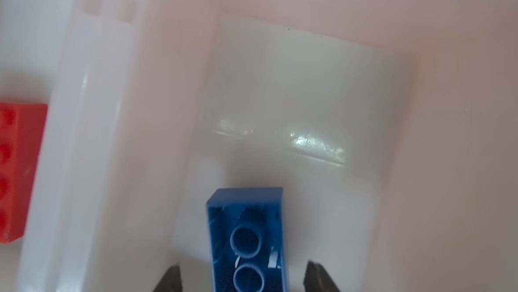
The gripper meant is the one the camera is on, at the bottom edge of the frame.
Do you know how far the fingertips are from the blue brick located at (x=244, y=211)?
About 35 mm
